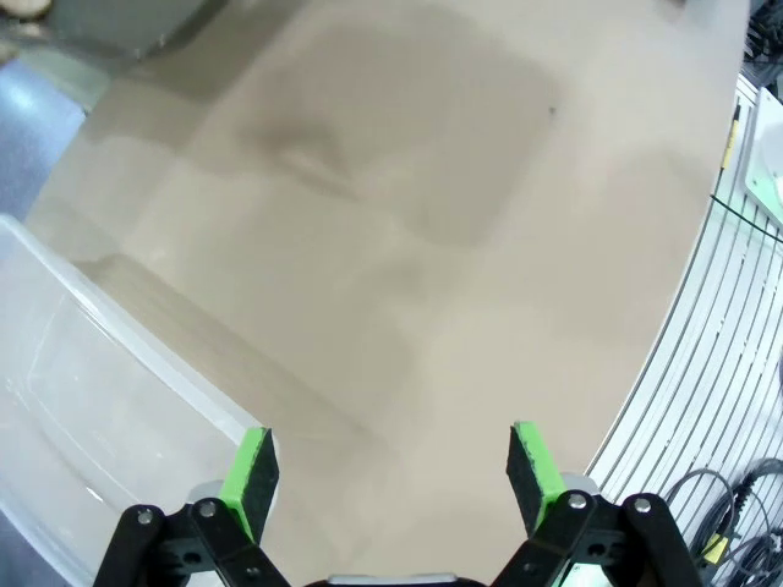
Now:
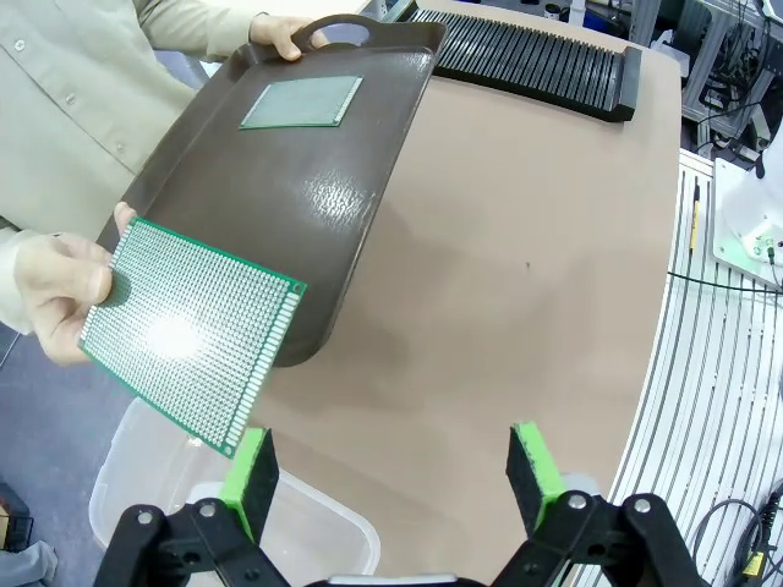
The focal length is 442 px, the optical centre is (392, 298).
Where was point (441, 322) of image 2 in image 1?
[416, 156]
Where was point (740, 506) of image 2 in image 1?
[715, 479]
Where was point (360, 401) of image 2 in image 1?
[281, 250]
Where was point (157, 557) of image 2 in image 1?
on the gripper
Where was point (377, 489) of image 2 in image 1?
[286, 382]
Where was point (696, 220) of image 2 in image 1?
[733, 141]
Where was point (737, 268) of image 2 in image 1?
[764, 208]
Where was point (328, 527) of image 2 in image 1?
[214, 426]
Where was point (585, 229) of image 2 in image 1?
[627, 92]
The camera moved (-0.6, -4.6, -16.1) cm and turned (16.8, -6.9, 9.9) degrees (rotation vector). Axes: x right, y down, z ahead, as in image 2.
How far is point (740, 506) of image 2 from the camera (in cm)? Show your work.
Same point in image 1: (715, 479)
Lens distortion: too large to triangulate
Estimated depth ≈ 48.3 cm
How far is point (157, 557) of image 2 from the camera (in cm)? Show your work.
Same point in image 1: it moves with the camera, so can't triangulate
Estimated depth ≈ 8.0 cm
